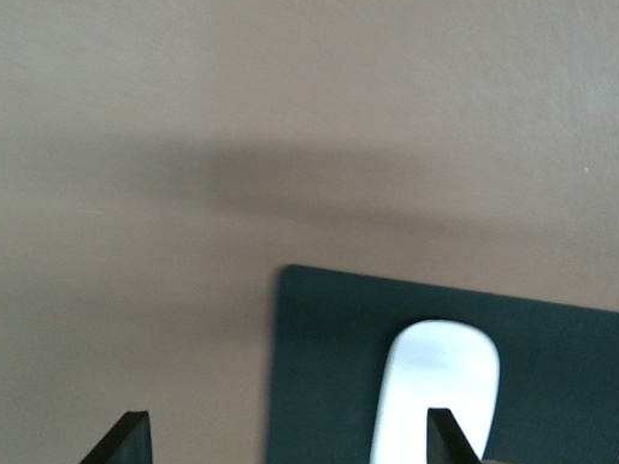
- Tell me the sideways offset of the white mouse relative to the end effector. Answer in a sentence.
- It comes to 8 centimeters to the right.
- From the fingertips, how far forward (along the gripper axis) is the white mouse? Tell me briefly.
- Roughly 9 centimeters ahead of the tips.
